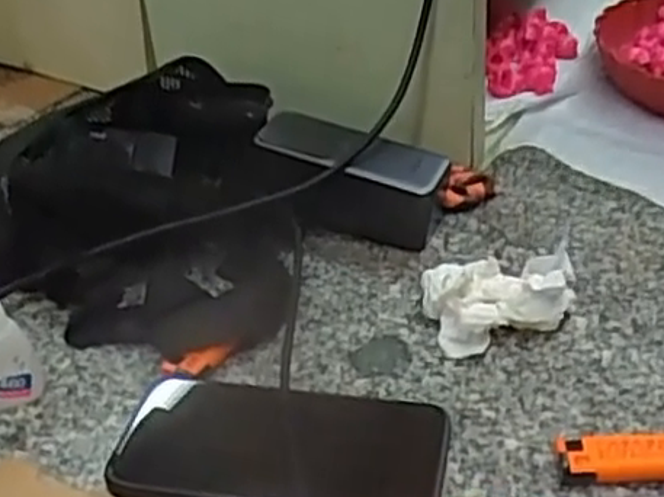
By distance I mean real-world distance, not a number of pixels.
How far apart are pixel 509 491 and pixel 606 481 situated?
0.155 feet

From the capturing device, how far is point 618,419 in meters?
0.489

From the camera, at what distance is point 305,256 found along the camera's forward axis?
63.1cm

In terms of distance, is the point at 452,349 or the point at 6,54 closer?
the point at 452,349

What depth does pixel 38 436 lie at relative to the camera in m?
0.506

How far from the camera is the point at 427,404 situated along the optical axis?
0.502 metres

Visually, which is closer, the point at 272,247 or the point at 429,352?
the point at 429,352

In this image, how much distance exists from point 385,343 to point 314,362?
4.4 centimetres

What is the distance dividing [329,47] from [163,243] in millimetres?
312

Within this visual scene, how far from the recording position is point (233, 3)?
82.0cm

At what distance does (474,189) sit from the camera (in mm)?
674

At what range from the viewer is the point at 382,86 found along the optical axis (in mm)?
857

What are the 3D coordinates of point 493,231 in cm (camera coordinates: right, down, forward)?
(11.3, -1.2, 64.8)

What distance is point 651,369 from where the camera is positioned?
51.8 cm

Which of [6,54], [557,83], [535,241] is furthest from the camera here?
[6,54]

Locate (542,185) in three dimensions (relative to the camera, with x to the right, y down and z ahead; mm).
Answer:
(159, -48, 695)

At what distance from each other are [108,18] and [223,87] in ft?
0.742

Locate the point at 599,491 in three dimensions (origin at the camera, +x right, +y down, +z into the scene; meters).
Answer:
(0.129, 0.118, 0.447)

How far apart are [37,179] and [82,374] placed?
11.6 centimetres

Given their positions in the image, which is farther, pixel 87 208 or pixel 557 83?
pixel 557 83

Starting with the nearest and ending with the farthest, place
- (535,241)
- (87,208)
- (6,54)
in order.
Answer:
(87,208) → (535,241) → (6,54)

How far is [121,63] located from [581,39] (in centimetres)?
43.5

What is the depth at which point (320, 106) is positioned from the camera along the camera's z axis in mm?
679
